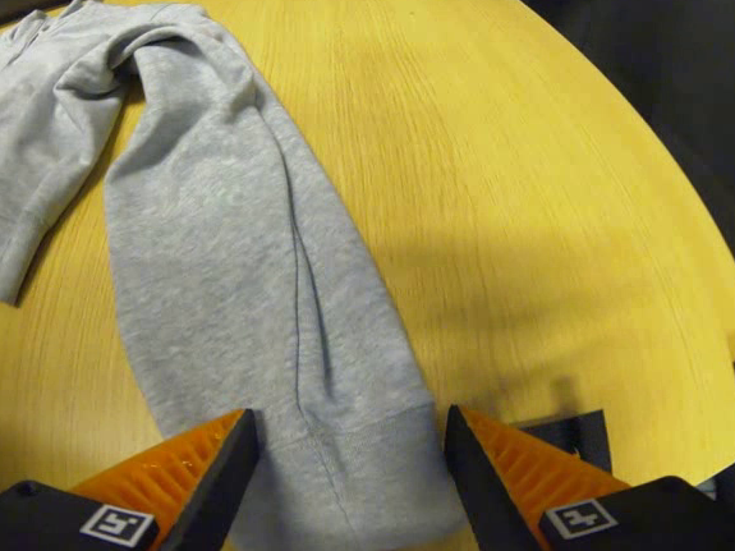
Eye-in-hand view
1. What is the depth value of point (54, 8)? (Unit: centimeters) Format: JSON
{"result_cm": 40}
2. I want to know how far point (74, 399) is from the camera. (Unit: centimeters) Format: JSON
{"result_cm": 15}
3. does the camera sit more than 30 cm from point (666, 294)
Format: JSON
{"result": false}
4. How far is point (609, 7) from where the picture was taken? (Unit: centimeters) Format: JSON
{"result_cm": 48}
5. Depth reading at point (593, 9)? (Unit: centimeters) Format: JSON
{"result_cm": 51}
6. Guess how far point (3, 341) is from the lens. (Unit: centimeters) Format: JSON
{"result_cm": 15}
7. How far is it from point (593, 9) over to point (609, 7)? (Unit: centimeters) Format: JSON
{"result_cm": 4}
